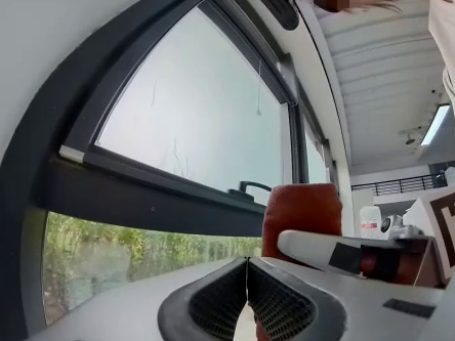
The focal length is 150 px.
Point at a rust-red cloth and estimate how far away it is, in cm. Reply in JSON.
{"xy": [312, 208], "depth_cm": 13.7}
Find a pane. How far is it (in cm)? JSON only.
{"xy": [196, 114], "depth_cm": 39.2}
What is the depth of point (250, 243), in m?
0.551
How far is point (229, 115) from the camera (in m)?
0.506
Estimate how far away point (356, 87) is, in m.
1.764
